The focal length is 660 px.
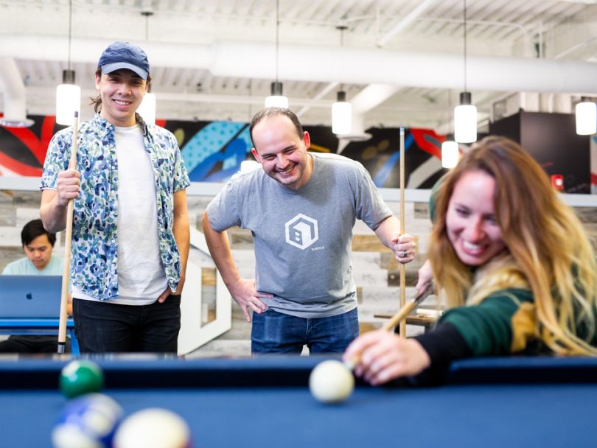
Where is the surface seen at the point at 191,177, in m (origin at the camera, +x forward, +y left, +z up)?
(9.35, 1.53, 0.67)

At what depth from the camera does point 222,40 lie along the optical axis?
5.68 meters

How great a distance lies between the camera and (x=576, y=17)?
7172 mm

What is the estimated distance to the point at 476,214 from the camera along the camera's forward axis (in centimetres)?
135

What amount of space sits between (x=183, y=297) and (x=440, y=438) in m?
3.73

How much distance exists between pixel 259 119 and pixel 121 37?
5615 mm

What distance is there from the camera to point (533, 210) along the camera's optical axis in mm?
1321

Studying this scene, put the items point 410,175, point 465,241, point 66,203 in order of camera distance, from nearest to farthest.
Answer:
point 465,241 → point 66,203 → point 410,175

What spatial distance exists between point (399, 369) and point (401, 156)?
164cm

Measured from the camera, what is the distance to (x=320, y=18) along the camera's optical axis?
23.8ft

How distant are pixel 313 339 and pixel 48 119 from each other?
315 inches

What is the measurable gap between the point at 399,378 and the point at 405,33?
6988 millimetres

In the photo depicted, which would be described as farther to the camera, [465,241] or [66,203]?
[66,203]

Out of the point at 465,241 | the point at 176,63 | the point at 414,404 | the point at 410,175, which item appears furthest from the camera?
the point at 410,175

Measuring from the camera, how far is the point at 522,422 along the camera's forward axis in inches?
40.8

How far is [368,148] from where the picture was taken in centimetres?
983

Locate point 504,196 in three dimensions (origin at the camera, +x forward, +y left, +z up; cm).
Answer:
(131, -41, 6)

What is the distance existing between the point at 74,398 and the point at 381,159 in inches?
354

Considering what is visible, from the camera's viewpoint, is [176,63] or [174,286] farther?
[176,63]

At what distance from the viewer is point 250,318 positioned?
258 centimetres

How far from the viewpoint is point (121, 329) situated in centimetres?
218

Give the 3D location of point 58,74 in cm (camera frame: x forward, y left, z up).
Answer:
(905, 330, 206)

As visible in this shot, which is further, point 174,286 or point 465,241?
point 174,286
